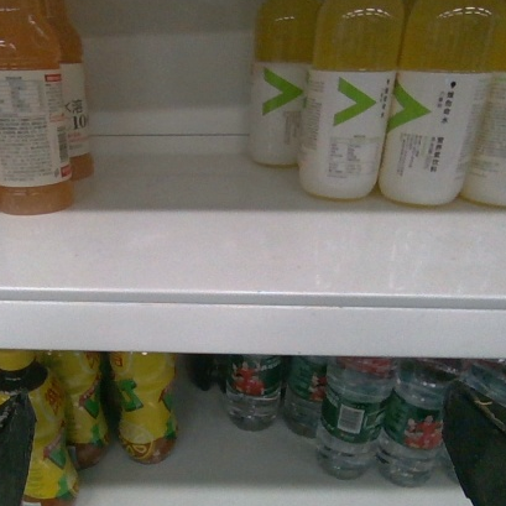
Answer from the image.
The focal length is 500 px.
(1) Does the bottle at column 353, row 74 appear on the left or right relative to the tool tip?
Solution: right
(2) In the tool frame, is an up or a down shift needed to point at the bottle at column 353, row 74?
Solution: up
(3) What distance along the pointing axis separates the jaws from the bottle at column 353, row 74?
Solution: 32.5 centimeters
